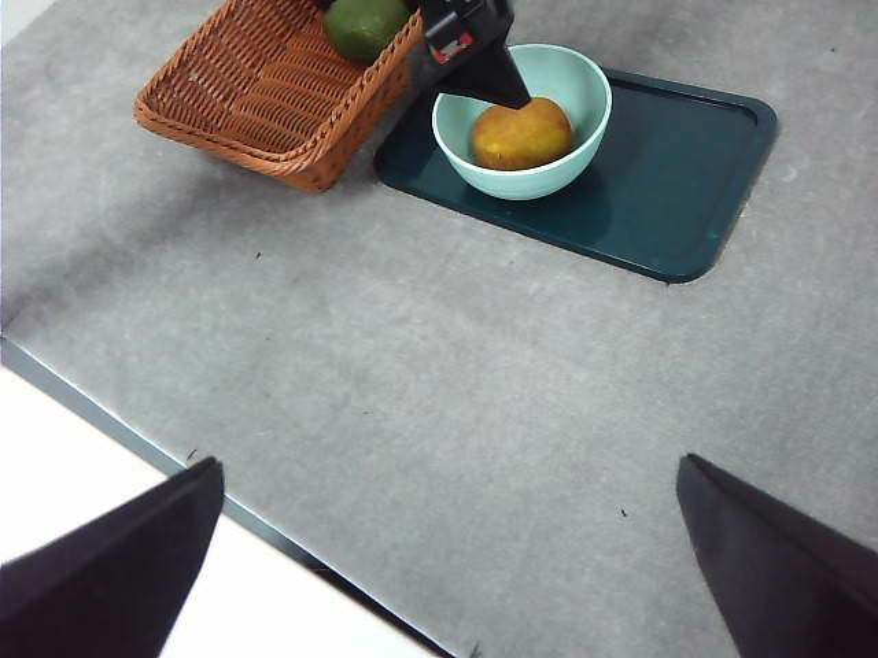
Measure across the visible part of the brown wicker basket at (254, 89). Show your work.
Actual span ~ 17.9 cm
Opposite edges: (190, 36), (384, 110)
Span in the image = sqrt((384 - 190)**2 + (110 - 36)**2) = 208 px
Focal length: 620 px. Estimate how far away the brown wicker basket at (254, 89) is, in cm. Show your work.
Distance from the camera = focal length * actual span / span in the image = 620 * 17.9 / 208 = 53.4 cm
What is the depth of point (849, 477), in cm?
32.6
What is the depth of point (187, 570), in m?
0.109
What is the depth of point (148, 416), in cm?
42.7
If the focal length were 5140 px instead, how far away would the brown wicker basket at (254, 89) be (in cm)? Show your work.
Distance from the camera = focal length * actual span / span in the image = 5140 * 17.9 / 208 = 442.3 cm
